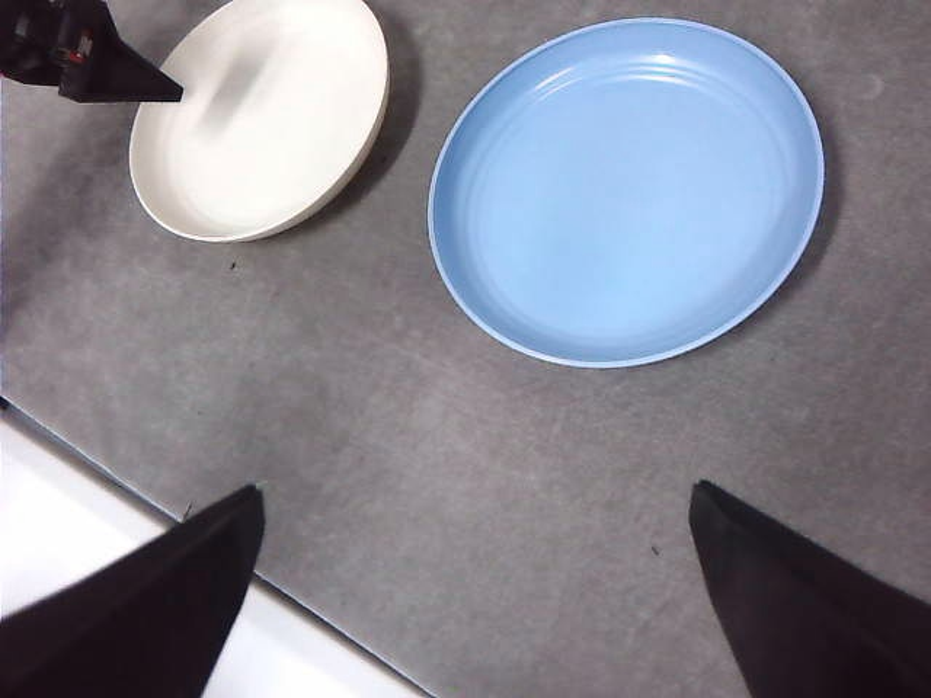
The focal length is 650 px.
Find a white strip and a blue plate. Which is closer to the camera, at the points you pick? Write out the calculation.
White strip: pixel (64, 530), depth ≈ 40.9 cm
Blue plate: pixel (627, 188), depth ≈ 36.1 cm
Depths: 36.1 < 40.9
Closer to the camera: blue plate
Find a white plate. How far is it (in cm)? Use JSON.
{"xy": [262, 117], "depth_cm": 46.3}
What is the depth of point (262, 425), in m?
0.391
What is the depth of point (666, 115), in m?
0.366
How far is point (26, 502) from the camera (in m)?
0.425
